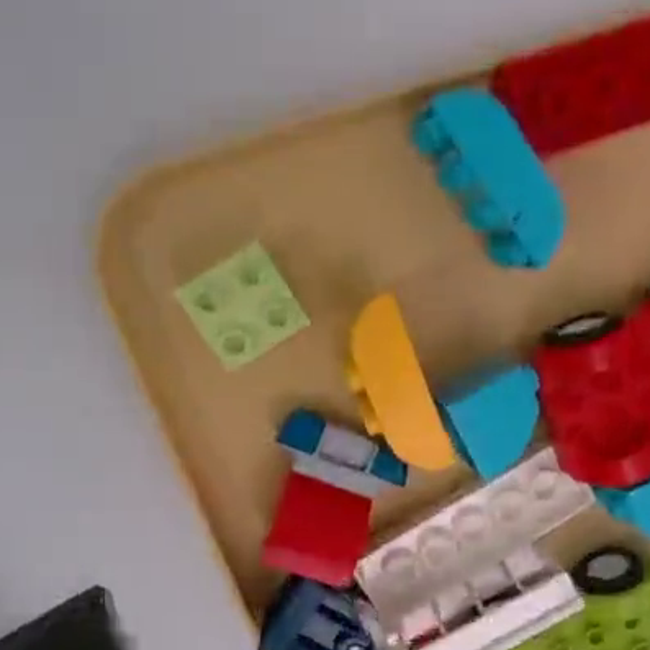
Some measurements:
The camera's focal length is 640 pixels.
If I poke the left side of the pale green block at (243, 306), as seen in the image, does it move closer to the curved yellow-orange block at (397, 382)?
yes
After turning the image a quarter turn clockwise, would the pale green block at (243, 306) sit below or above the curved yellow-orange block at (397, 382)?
above
